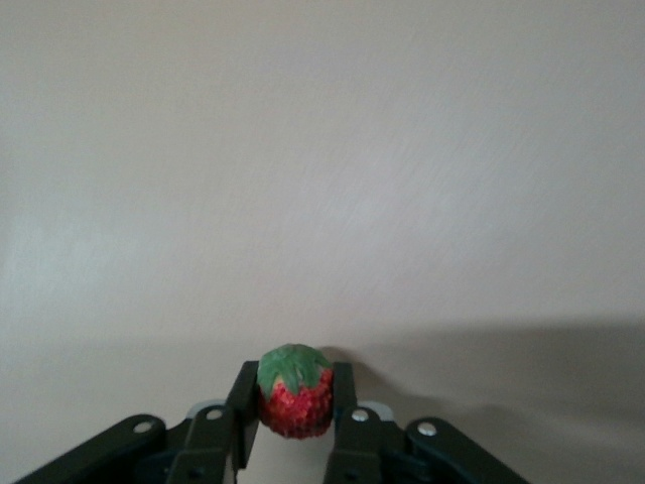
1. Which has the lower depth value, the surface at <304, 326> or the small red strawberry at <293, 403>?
the small red strawberry at <293, 403>
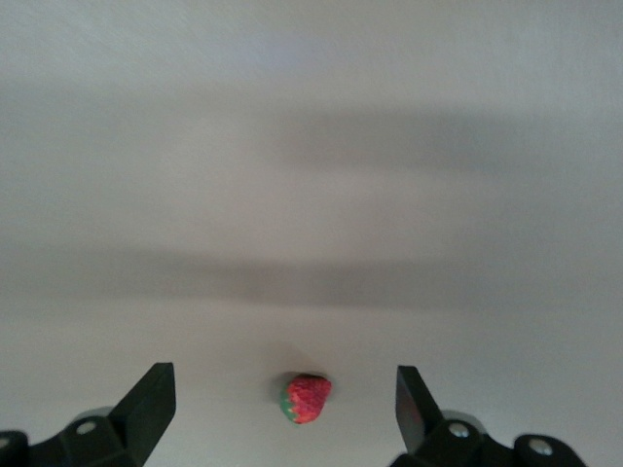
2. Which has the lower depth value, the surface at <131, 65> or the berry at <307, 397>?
the surface at <131, 65>
